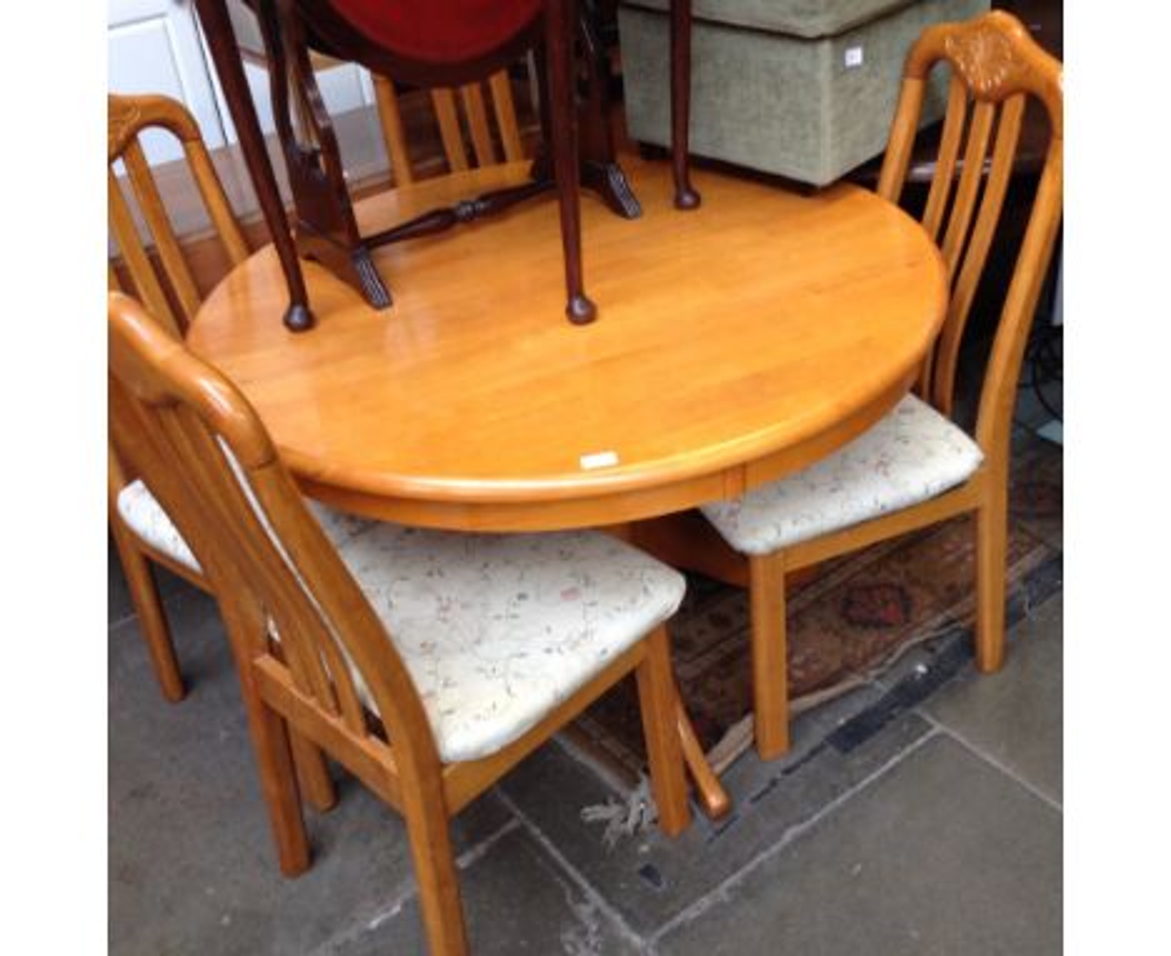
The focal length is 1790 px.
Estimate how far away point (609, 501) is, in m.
1.918
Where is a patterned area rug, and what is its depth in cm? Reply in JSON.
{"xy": [834, 624], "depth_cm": 265.4}
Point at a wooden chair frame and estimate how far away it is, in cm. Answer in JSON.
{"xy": [168, 306], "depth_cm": 248.1}
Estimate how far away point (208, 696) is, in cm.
266.0
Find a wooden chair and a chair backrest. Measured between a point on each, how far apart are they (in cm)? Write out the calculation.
Wooden chair: pixel (922, 426), depth ≈ 236.0 cm
Chair backrest: pixel (258, 544), depth ≈ 177.7 cm
Difference in the image plane ≈ 77.8 cm
Depth difference = 236.0 - 177.7 = 58.3 cm
Total distance = √(difference in the image plane² + depth difference²) = √(77.8² + 58.3²) = 97.2 cm
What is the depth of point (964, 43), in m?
2.339
